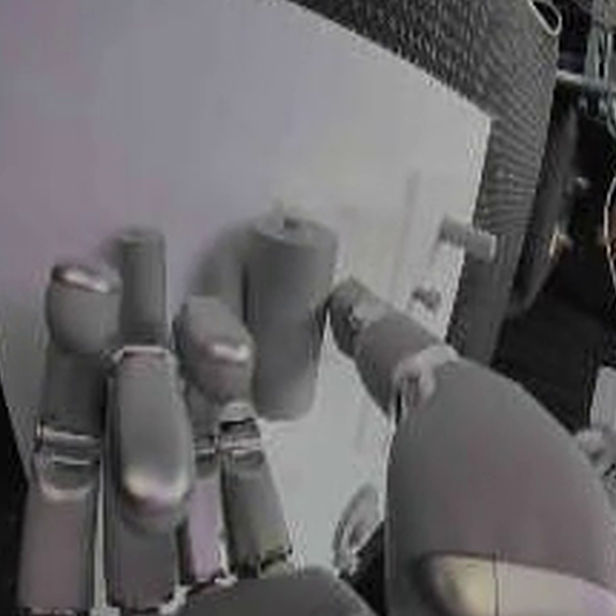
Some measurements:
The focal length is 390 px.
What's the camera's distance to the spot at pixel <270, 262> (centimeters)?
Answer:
I'd estimate 13.7 cm.
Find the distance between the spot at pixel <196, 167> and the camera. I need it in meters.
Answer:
Looks like 0.124 m.
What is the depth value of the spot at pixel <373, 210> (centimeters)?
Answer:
Around 21.3 cm.
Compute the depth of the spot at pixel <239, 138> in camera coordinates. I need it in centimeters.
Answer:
The spot at pixel <239, 138> sits about 13.4 cm away.
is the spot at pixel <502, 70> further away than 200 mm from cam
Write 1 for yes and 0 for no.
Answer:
1
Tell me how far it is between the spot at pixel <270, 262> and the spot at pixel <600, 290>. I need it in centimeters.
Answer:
Just about 305.9 cm.
